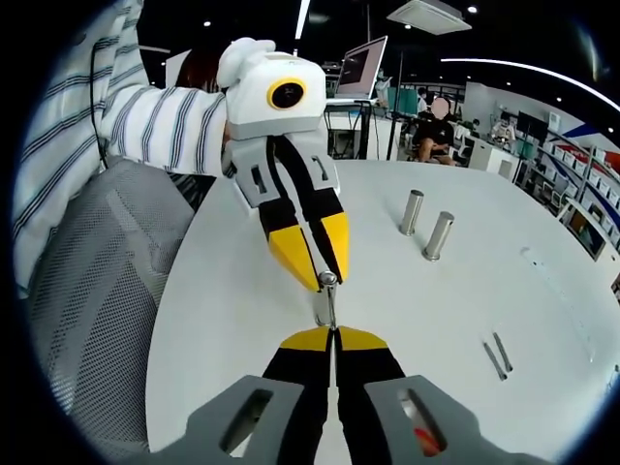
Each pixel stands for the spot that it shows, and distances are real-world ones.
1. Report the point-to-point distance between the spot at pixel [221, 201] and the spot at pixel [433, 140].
about 2.29m
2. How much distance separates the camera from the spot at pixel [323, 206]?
about 0.14m
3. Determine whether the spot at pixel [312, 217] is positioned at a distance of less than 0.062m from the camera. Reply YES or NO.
NO
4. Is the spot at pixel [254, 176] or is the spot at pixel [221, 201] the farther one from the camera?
the spot at pixel [221, 201]
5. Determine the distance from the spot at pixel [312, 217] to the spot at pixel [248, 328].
about 0.12m
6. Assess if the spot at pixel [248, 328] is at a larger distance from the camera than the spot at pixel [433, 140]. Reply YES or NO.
NO
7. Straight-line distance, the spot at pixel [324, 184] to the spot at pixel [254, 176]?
about 0.05m
